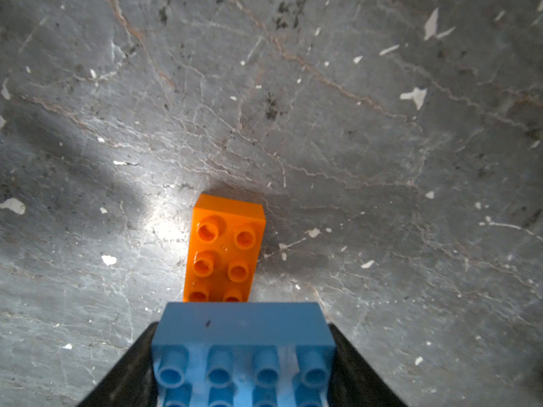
Which is closer to where the photo was taken from, pixel (x=297, y=126) or pixel (x=239, y=354)?
1. pixel (x=239, y=354) 2. pixel (x=297, y=126)
=> 1
Which is closer to where the photo was taken from, pixel (x=311, y=350) or pixel (x=279, y=145)?
1. pixel (x=311, y=350) 2. pixel (x=279, y=145)
=> 1
Which is closer to where the photo was taken from, pixel (x=427, y=175) or pixel (x=409, y=367)?
1. pixel (x=409, y=367) 2. pixel (x=427, y=175)
=> 2
Along the viewing direction, how far away is pixel (x=47, y=381)?
1. 24 in 2. 50 in 3. 5 in 4. 11 in
=> 3
what is distance between pixel (x=409, y=367) and pixel (x=297, y=126)
1. 7 in 2. 15 in
=> 1
